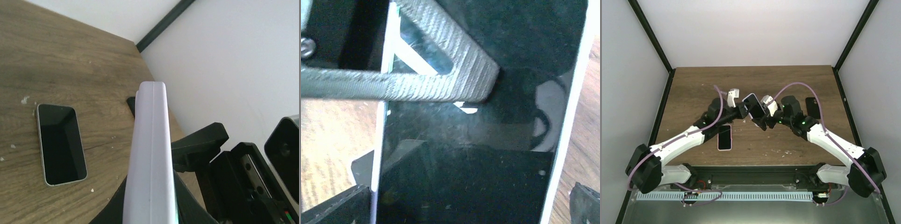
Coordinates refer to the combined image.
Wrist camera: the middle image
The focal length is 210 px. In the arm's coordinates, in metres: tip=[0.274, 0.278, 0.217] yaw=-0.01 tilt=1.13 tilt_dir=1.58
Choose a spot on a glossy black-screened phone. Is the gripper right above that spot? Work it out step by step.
Glossy black-screened phone: at (475, 171)
Where the gripper would land: (471, 198)
Error right in the image ≈ 0.003 m
Error up in the image ≈ 0.005 m
Image right, in the arm's axes = (cos(yaw), sin(yaw)) = (cos(-0.01), sin(-0.01)) = (1.000, -0.010)
Image up, in the arm's axes = (-sin(yaw), cos(yaw)) = (0.010, 1.000)
Move = error right × image right + error up × image up = 0.003 × (1.000, -0.010) + 0.005 × (0.010, 1.000) = (0.003, 0.005) m
Goal = tip + move = (0.274, 0.278) + (0.003, 0.005) = (0.277, 0.283) m
Distance to move = √(0.003² + 0.005²) = 0.006 m
Lined up (within 0.02 m)? 0.006 < 0.02, so yes
